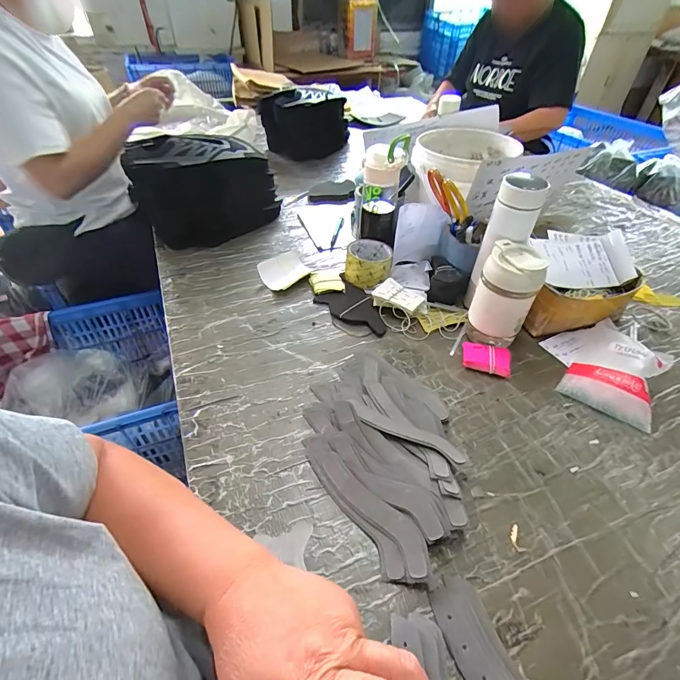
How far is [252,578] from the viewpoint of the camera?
25.0 cm

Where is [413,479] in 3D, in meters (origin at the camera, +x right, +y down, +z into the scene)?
(0.081, 0.154, 0.412)

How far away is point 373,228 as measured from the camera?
721mm

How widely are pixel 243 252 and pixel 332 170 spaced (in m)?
0.532

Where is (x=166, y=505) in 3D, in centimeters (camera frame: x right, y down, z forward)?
(-14.1, 13.5, 30.3)

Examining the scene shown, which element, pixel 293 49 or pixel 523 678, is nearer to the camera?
pixel 523 678

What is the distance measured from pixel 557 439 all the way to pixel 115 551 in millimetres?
493

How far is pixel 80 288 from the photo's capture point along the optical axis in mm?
997

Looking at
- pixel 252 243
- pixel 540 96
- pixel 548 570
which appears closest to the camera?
pixel 548 570

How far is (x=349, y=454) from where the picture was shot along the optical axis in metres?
0.440

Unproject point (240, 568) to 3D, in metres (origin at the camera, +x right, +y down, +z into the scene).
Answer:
(-0.068, 0.157, 0.256)

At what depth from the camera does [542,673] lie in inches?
12.53

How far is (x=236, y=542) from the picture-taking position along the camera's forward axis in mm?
279

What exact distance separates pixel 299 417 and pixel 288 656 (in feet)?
0.985

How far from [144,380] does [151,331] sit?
139 millimetres

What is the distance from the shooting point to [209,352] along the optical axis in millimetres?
583

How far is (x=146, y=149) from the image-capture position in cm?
75.3

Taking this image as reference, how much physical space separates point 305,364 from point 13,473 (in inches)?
14.56

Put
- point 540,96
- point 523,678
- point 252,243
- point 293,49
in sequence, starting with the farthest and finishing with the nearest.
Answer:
point 293,49
point 540,96
point 252,243
point 523,678

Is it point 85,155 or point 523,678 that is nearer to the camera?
point 523,678

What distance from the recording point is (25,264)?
953 millimetres

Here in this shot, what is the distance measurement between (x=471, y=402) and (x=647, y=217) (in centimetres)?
81.6

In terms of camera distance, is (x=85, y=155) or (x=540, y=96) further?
(x=540, y=96)
